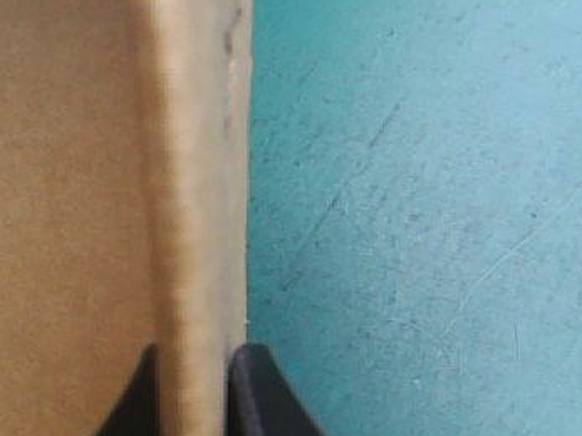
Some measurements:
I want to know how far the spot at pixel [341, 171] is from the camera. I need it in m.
About 0.407 m.
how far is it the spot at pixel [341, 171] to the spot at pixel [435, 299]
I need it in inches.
About 2.9 in.
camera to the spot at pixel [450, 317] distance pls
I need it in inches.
About 15.2 in.
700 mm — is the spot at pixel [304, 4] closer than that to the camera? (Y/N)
Y.
